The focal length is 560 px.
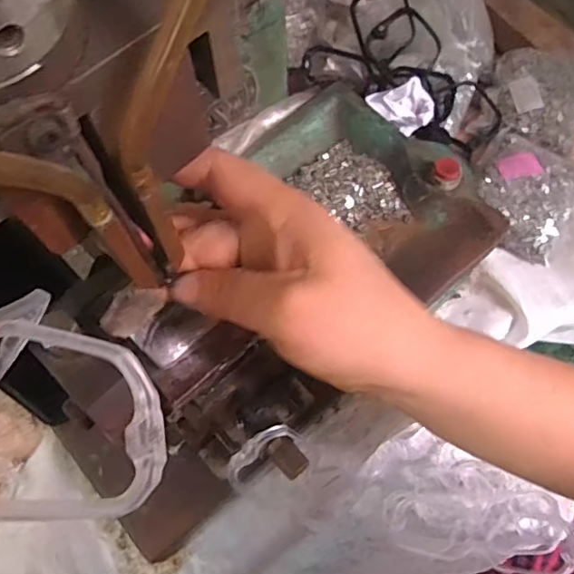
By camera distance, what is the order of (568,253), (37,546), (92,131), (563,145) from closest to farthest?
(92,131) < (37,546) < (568,253) < (563,145)

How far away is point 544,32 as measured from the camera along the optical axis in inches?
29.12

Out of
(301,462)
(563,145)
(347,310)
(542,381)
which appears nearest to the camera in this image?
(347,310)

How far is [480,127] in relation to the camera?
0.613 m

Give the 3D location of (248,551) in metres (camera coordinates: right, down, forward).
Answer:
(-0.030, 0.207, 0.435)

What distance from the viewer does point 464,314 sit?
513 mm

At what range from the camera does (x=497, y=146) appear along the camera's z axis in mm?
605

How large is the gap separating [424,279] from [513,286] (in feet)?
0.371

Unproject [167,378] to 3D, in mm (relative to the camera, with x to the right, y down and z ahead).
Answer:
(-60, 46, 284)

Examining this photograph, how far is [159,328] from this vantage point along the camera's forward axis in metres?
0.284

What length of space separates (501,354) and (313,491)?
22.4cm

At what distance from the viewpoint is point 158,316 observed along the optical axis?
0.285 metres

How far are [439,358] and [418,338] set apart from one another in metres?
0.014

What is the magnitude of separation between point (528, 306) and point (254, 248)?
0.345 meters

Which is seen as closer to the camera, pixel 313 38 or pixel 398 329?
pixel 398 329

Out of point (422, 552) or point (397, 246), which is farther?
point (422, 552)

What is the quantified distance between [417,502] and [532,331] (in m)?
0.212

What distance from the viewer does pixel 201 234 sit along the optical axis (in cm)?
26.0

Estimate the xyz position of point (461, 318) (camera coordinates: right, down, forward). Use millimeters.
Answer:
(160, 29, 513)

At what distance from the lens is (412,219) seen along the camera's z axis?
18.79 inches

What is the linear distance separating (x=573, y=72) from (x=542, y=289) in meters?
0.304

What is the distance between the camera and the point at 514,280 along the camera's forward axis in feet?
1.686

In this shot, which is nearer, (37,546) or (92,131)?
(92,131)
